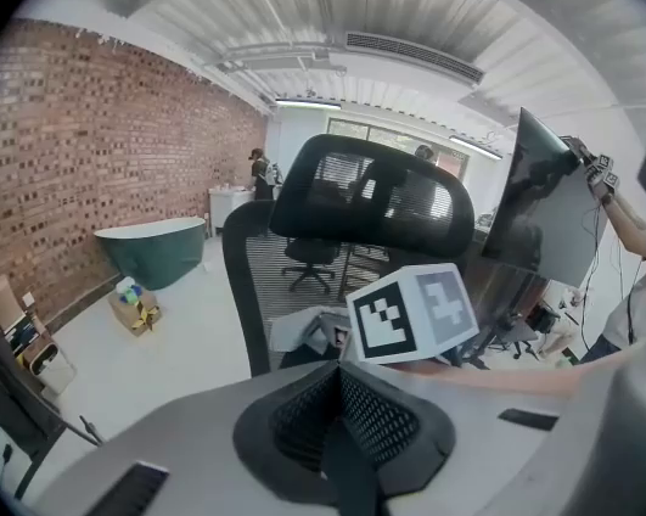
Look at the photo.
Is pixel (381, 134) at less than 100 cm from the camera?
no

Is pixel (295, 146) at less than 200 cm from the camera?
no

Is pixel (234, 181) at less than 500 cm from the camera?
yes

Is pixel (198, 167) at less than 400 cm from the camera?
yes

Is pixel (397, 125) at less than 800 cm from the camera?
yes

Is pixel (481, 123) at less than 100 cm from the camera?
no

